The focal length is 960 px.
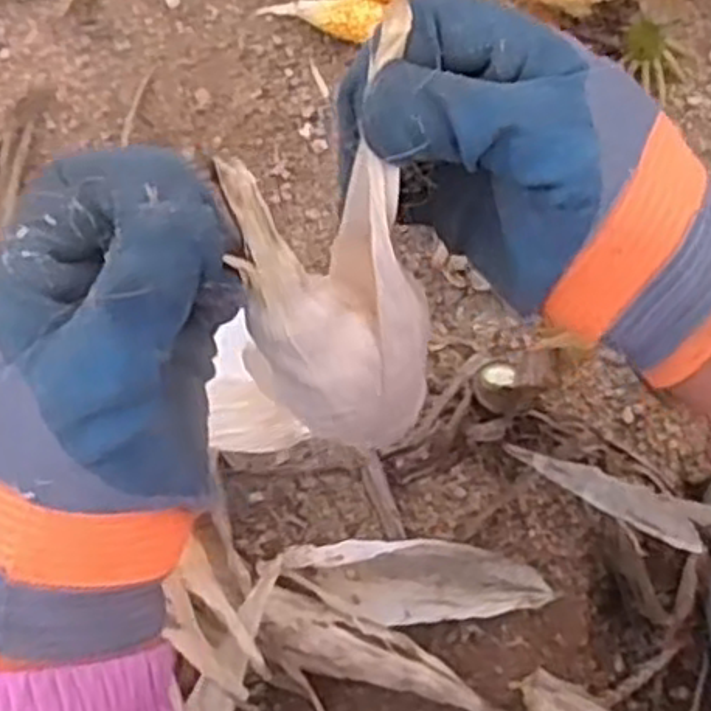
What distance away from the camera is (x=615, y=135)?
27.0 cm

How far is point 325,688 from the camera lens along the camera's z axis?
71.8 centimetres

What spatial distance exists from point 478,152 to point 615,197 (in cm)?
4.2

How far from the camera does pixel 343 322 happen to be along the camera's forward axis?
1.074ft

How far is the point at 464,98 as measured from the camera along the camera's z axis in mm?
270

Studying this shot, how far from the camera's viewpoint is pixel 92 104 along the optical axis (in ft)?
2.556

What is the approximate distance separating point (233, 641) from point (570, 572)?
245 mm

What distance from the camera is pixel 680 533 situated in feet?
2.044

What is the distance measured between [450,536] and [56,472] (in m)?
0.506

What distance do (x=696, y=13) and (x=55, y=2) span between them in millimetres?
525

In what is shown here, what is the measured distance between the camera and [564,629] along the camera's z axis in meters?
0.698

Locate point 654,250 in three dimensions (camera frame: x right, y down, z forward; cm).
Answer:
(8.9, -3.1, 27.5)

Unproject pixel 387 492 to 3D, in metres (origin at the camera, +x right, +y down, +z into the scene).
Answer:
(0.026, 0.100, 0.728)

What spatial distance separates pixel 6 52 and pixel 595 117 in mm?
651

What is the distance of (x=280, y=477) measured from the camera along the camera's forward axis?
0.771 meters

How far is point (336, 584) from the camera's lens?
2.373 feet

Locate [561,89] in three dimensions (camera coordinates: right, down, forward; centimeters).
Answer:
(6.1, -7.9, 27.3)
